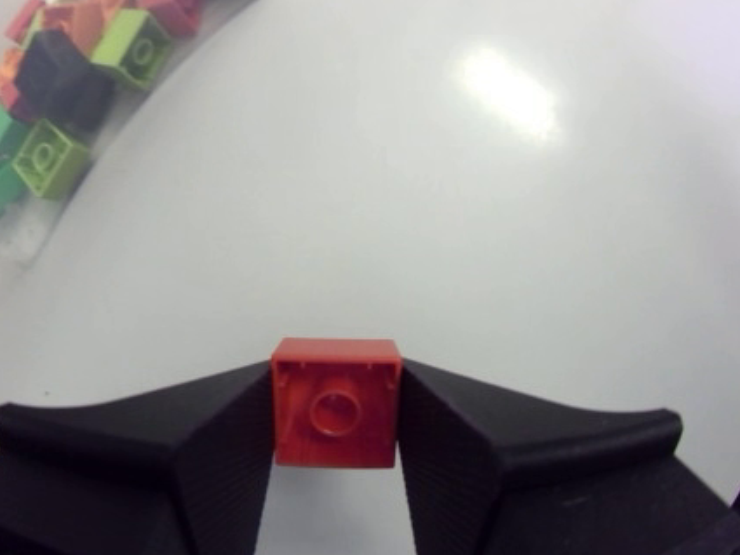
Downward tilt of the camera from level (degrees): 90
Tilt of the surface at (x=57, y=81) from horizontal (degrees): 83
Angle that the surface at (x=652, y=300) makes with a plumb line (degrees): 90
